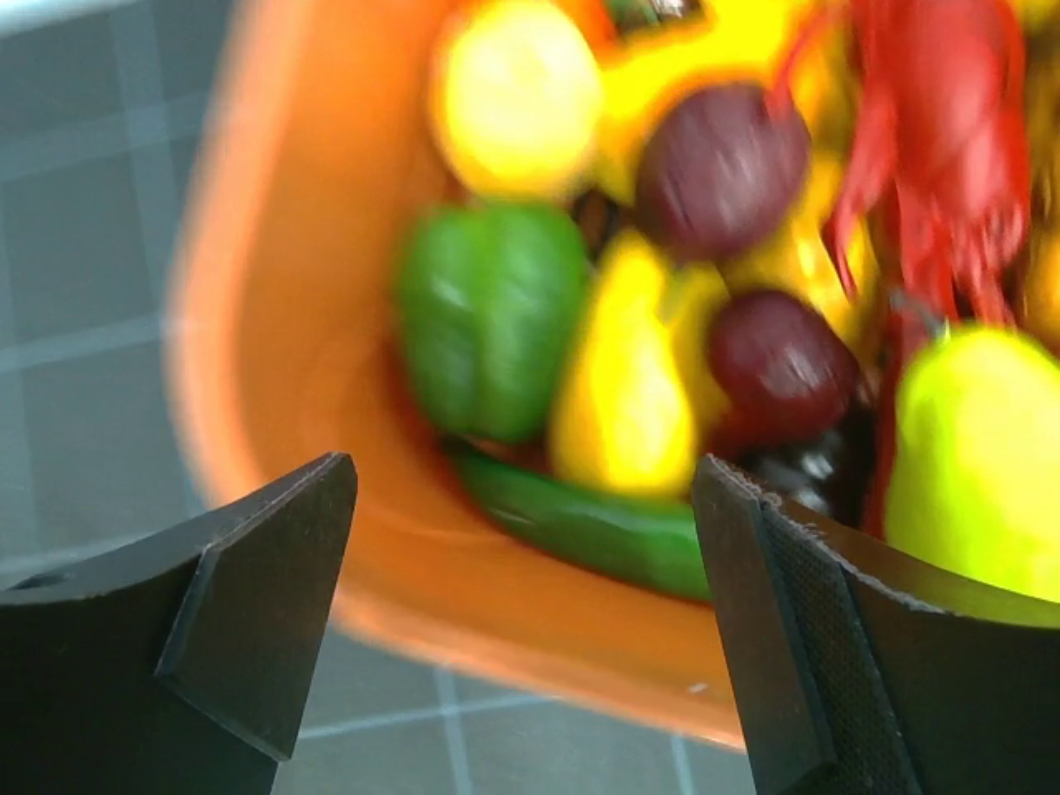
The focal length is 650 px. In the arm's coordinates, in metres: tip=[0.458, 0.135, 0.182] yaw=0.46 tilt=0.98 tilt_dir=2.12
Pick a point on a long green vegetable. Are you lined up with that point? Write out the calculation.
Long green vegetable: pixel (580, 522)
Where the gripper would land, going straight down: (553, 470)
Offset right in the image ~ 0.011 m
Offset up in the image ~ -0.017 m
Image right, in the arm's axes = (cos(yaw), sin(yaw)) = (cos(0.46), sin(0.46)) = (0.896, 0.444)
Image up, in the arm's axes = (-sin(yaw), cos(yaw)) = (-0.444, 0.896)
Move = offset right * image right + offset up * image up = 0.011 * (0.896, 0.444) + (-0.017) * (-0.444, 0.896) = (0.017, -0.010) m
New position = tip + move = (0.458, 0.135) + (0.017, -0.010) = (0.475, 0.125) m
Distance to move = sqrt(0.017**2 + (-0.010)**2) = 0.01972 m
Lined up (within 0.02 m)? 0.01972 < 0.02, so yes
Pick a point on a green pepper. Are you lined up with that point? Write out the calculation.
Green pepper: pixel (489, 315)
Where the gripper would land, going straight down: (553, 470)
Offset right in the image ~ -0.022 m
Offset up in the image ~ 0.053 m
Image right, in the arm's axes = (cos(yaw), sin(yaw)) = (cos(0.46), sin(0.46)) = (0.896, 0.444)
Image up, in the arm's axes = (-sin(yaw), cos(yaw)) = (-0.444, 0.896)
Move = offset right * image right + offset up * image up = -0.022 * (0.896, 0.444) + 0.053 * (-0.444, 0.896) = (-0.043, 0.038) m
New position = tip + move = (0.458, 0.135) + (-0.043, 0.038) = (0.415, 0.173) m
Distance to move = sqrt((-0.043)**2 + 0.038**2) = 0.057 m
Lined up (within 0.02 m)? 0.057 >= 0.02, so no
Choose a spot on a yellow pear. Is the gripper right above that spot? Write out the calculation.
Yellow pear: pixel (621, 398)
Where the gripper would land, going straight down: (553, 470)
Offset right in the image ~ 0.025 m
Offset up in the image ~ 0.025 m
Image right, in the arm's axes = (cos(yaw), sin(yaw)) = (cos(0.46), sin(0.46)) = (0.896, 0.444)
Image up, in the arm's axes = (-sin(yaw), cos(yaw)) = (-0.444, 0.896)
Move = offset right * image right + offset up * image up = 0.025 * (0.896, 0.444) + 0.025 * (-0.444, 0.896) = (0.011, 0.034) m
New position = tip + move = (0.458, 0.135) + (0.011, 0.034) = (0.469, 0.169) m
Distance to move = sqrt(0.011**2 + 0.034**2) = 0.036 m
Lined up (within 0.02 m)? 0.036 >= 0.02, so no
